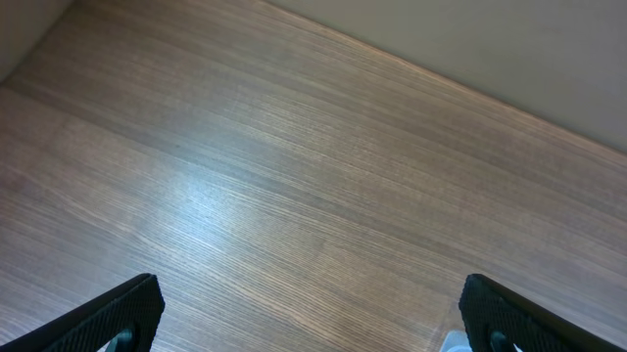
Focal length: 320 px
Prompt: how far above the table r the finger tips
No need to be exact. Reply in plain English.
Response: The drop is 29 centimetres.

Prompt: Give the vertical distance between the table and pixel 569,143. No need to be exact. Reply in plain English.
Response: It's 0 centimetres up.

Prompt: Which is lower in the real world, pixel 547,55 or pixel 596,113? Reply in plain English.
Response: Pixel 596,113 is lower.

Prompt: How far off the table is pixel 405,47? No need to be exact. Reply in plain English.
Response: Its height is 2 centimetres.

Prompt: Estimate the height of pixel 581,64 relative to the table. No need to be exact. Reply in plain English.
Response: It's 10 centimetres up.

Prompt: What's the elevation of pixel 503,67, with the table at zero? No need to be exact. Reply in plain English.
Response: It's 5 centimetres up.

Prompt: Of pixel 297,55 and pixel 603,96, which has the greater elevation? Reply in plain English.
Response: Pixel 603,96 is higher.

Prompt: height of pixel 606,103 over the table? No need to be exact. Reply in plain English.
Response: It's 6 centimetres up.

